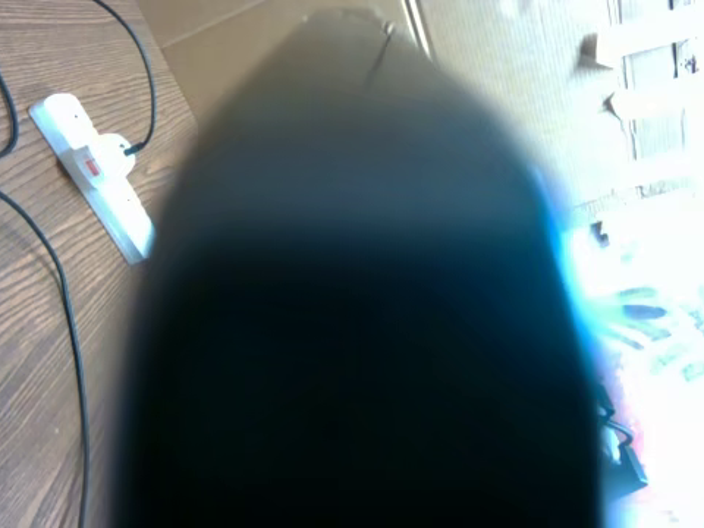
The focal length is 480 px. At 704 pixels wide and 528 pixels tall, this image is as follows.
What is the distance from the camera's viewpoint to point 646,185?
3.103 ft

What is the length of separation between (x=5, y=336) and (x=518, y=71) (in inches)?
33.20

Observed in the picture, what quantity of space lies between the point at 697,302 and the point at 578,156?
48.1cm

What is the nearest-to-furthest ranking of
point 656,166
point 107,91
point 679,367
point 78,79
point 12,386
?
point 12,386, point 78,79, point 107,91, point 656,166, point 679,367

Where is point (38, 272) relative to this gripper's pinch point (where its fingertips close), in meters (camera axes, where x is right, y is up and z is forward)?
(-0.295, 0.026, 0.348)

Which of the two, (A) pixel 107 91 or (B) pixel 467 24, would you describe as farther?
(B) pixel 467 24

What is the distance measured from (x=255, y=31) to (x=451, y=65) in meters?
0.353

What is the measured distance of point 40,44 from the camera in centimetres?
54.0

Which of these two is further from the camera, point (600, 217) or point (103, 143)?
point (600, 217)

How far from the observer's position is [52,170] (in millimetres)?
499

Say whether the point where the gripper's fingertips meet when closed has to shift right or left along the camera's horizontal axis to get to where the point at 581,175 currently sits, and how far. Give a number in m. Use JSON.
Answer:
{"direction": "right", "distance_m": 0.450}

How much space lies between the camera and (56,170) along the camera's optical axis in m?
0.506

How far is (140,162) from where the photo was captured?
0.666 meters

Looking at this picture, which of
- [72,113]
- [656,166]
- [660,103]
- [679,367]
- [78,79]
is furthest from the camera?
[679,367]

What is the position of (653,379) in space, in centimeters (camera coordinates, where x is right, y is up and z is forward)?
(73.4, -28.0, 116.9)

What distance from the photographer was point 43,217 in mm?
469

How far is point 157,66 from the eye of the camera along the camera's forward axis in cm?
80.9

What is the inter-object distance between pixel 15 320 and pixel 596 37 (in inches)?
36.61

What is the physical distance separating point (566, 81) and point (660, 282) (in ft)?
1.683

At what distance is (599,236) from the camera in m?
1.002

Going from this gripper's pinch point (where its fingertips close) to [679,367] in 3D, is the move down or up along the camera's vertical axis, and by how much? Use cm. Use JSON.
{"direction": "down", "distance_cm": 21.5}

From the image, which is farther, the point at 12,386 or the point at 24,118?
the point at 24,118

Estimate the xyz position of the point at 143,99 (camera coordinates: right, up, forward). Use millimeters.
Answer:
(-322, 254, 723)

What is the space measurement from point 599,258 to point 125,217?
926mm

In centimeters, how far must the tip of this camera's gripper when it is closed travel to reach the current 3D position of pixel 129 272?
54.5

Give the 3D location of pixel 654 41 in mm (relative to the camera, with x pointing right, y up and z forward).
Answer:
(516, 379, 819)

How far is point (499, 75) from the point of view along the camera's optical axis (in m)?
0.850
